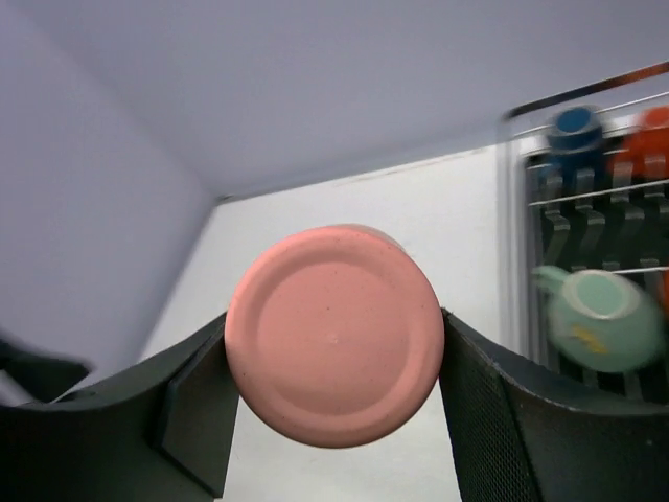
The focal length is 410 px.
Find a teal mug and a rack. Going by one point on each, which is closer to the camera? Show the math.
Teal mug: at (604, 323), depth: about 32.2 cm
Rack: at (607, 224), depth: about 44.9 cm
Depths: 32.2 < 44.9
Closer: teal mug
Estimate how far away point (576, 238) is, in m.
0.457
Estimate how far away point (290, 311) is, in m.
0.108
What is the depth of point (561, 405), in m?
0.065
